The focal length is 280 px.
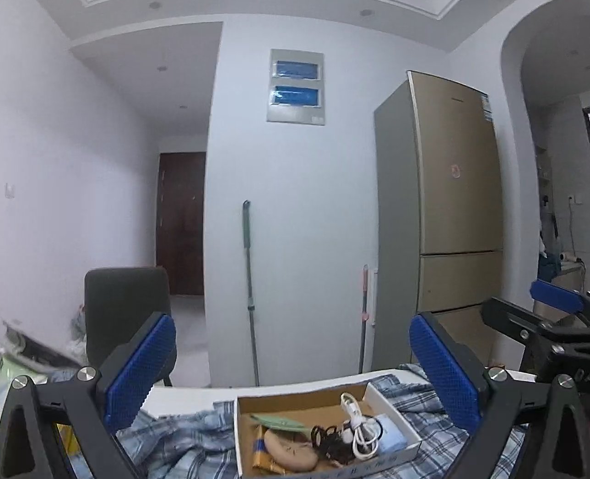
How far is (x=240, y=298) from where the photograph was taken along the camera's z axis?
57.29 inches

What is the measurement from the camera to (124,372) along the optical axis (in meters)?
0.07

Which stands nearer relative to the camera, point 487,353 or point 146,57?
point 487,353

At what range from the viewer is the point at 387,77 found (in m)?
1.54

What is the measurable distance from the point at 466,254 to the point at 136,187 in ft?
11.50

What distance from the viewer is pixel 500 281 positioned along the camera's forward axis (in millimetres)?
1122

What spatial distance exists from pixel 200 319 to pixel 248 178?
2.30 metres

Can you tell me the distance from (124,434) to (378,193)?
1543 mm

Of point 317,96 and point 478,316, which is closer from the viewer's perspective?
point 478,316

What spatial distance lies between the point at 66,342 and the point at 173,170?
2.99 metres

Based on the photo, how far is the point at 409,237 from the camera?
3.831 feet

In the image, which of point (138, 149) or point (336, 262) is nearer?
point (336, 262)

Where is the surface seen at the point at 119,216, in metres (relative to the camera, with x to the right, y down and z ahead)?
(-1.957, -0.244, 2.699)

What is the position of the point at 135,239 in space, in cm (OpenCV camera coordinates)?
(-201.6, 0.5, 314.9)

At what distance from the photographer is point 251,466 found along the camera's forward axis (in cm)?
28.1

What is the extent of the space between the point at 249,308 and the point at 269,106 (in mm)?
1109

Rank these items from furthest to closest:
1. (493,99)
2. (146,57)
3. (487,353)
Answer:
(146,57) > (493,99) > (487,353)

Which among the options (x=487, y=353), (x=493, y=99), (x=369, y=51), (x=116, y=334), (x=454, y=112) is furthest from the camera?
(x=369, y=51)

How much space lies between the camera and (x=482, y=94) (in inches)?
42.40

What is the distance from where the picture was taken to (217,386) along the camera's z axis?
145.1 centimetres

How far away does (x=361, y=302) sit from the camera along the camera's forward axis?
1548mm

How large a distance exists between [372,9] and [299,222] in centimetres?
147.7

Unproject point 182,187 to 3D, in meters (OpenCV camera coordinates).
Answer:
(-1.678, -0.771, 3.911)
